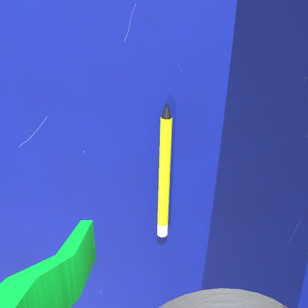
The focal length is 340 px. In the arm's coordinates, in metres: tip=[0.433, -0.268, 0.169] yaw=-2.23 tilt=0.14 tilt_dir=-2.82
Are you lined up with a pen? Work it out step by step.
Pen: pixel (164, 172)
Going straight down, the gripper lands at: (173, 145)
Error right in the image: about -0.008 m
Error up in the image: about -0.020 m
Image right, in the arm's axes = (cos(yaw), sin(yaw)) = (cos(-2.23), sin(-2.23)) = (-0.612, -0.790)
Image up, in the arm's axes = (-sin(yaw), cos(yaw)) = (0.790, -0.612)
Move = error right * image right + error up * image up = -0.008 * (-0.612, -0.790) + (-0.020) * (0.790, -0.612) = (-0.011, 0.019) m
Target = tip + move = (0.433, -0.268) + (-0.011, 0.019) = (0.422, -0.249) m
Distance to move = sqrt((-0.011)^2 + 0.019^2) = 0.022 m
Lined up (within 0.02 m)? 0.022 >= 0.02, so no
